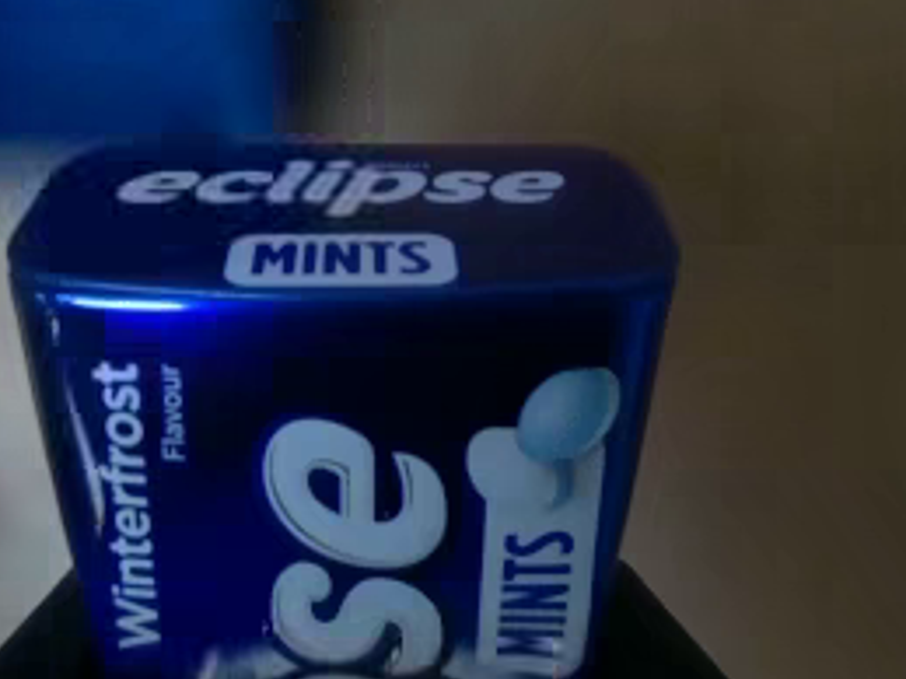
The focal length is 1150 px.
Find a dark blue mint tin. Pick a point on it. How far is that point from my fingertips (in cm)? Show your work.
Where the fingertips would meet: pixel (381, 566), depth ≈ 9.9 cm
Dark blue mint tin: pixel (341, 327), depth ≈ 6.1 cm
Ahead = object depth - fingertip depth = 6.1 - 9.9 = -3.8 cm
Right of the fingertips ≈ -0.2 cm
Down from the fingertips ≈ -2.4 cm
Straight-line distance = √(ahead² + right² + down²) = √((-3.8)² + (-0.2)² + (-2.4)²) = 4.5 cm
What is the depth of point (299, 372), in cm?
6.2
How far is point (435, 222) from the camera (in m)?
0.066
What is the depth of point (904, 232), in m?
0.257
